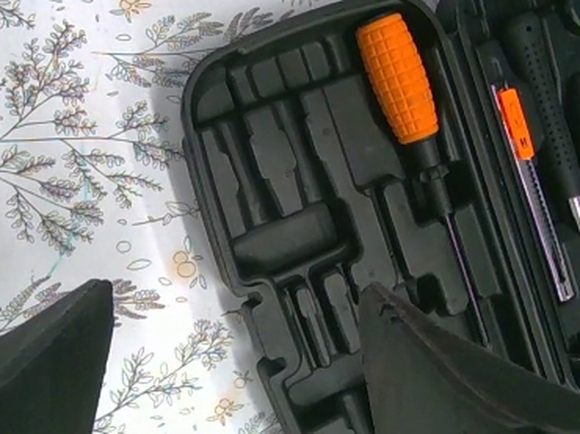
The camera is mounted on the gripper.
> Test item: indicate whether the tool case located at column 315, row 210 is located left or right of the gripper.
Right!
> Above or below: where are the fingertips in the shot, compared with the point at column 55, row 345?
In the shot, the fingertips are above the point at column 55, row 345.
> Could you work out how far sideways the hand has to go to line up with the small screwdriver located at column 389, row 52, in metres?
0.07 metres right, approximately.
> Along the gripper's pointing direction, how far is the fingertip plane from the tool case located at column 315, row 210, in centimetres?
Roughly 12 centimetres ahead of the tips.
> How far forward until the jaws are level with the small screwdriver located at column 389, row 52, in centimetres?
It's 17 centimetres.
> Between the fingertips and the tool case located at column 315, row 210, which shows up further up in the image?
The tool case located at column 315, row 210 is further up in the image.
